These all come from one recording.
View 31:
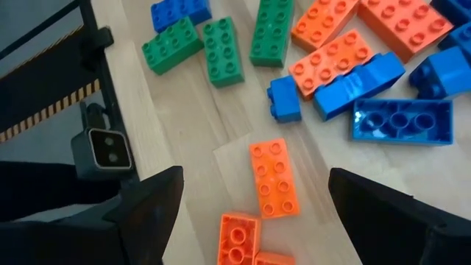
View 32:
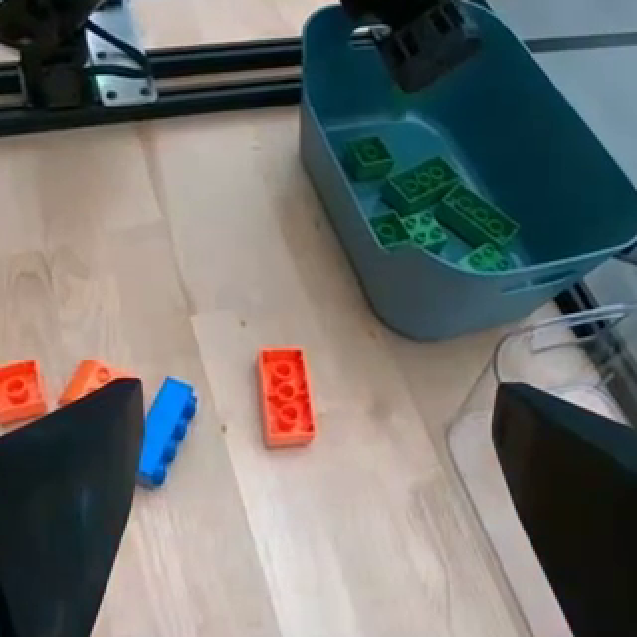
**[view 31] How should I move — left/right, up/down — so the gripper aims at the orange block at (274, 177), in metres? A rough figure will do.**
Right: 0.02 m and down: 0.05 m.

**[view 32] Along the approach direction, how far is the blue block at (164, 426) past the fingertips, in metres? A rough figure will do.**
0.25 m.

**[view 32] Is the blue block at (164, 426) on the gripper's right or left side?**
Left.

